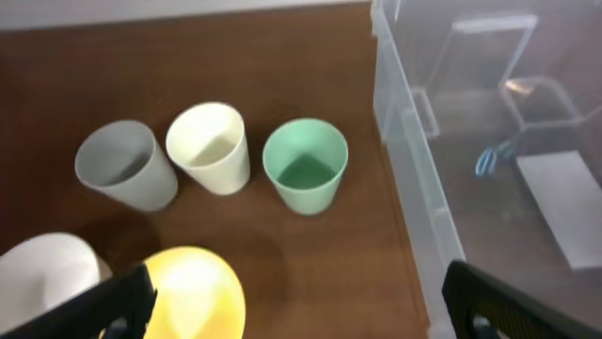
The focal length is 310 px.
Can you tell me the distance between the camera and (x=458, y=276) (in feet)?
0.289

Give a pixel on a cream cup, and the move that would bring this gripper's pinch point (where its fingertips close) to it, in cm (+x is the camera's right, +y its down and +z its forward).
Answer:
[209,145], offset (-10.7, -6.3, 25.9)

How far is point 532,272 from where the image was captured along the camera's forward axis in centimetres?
29.3

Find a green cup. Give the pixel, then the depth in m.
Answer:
[303, 164], 0.348 m

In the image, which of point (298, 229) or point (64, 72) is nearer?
point (298, 229)

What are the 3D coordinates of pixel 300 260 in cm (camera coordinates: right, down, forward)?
(-0.2, 9.3, 31.5)

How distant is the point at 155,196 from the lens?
1.054ft

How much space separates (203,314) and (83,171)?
17.9 cm

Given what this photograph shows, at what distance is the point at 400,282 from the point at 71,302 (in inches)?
11.25

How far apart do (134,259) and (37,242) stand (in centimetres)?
8.7

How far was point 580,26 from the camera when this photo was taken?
1.121ft

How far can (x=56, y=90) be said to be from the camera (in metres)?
0.463

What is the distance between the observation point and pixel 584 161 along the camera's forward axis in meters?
0.343

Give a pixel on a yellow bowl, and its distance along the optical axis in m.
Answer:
(193, 292), 0.298 m

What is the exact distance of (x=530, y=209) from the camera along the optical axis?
321 millimetres

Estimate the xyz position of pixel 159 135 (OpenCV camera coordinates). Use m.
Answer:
(-0.191, -0.047, 0.408)

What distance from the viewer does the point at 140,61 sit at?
1.585 ft

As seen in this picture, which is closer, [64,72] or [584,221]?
[584,221]

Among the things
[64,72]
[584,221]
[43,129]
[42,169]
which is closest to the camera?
[584,221]

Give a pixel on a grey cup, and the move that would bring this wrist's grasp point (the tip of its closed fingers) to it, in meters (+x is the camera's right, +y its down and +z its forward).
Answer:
(123, 164), offset (-0.201, -0.041, 0.248)

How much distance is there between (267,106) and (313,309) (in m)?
0.261
